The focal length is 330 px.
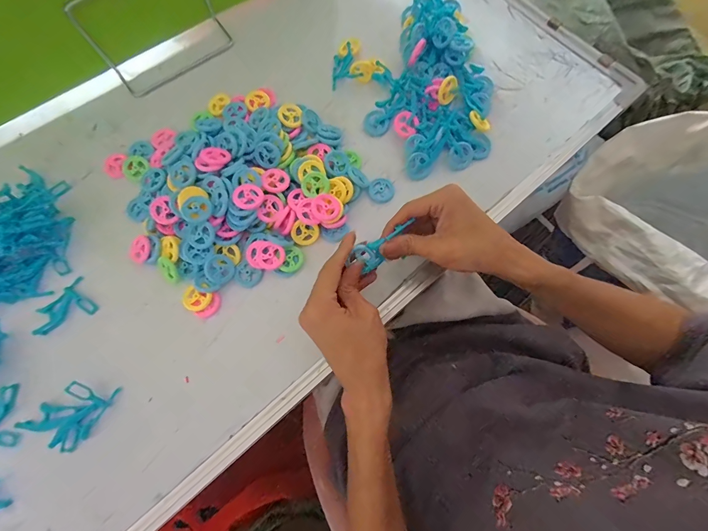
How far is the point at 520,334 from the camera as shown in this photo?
0.38 meters

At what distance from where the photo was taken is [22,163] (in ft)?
1.26

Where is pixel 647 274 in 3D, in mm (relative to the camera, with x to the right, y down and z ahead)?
(345, 10, 387)

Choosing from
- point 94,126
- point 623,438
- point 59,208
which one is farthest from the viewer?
point 94,126

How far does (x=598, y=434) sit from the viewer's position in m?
0.27

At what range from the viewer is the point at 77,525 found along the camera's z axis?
0.969 ft

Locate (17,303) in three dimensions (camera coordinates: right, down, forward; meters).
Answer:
(-0.353, 0.039, 0.344)

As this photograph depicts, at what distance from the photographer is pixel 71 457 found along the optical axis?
304mm

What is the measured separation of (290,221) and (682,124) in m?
0.47

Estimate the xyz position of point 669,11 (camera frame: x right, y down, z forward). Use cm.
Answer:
(79.5, -64.1, 82.8)

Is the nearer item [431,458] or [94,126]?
[431,458]

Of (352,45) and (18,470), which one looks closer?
(18,470)

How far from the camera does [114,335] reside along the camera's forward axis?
0.33m

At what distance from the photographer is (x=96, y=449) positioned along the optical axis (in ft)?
1.01

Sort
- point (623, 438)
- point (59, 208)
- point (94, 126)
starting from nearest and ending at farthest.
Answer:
point (623, 438), point (59, 208), point (94, 126)

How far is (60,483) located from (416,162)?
0.47m

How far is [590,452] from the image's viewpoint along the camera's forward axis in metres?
0.27

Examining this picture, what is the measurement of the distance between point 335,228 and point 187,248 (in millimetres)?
153

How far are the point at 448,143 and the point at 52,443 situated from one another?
0.50 m

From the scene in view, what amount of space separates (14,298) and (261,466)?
0.47 meters

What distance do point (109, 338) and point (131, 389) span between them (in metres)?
0.06

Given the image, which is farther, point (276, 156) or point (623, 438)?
point (276, 156)

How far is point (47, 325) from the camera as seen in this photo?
0.34 m
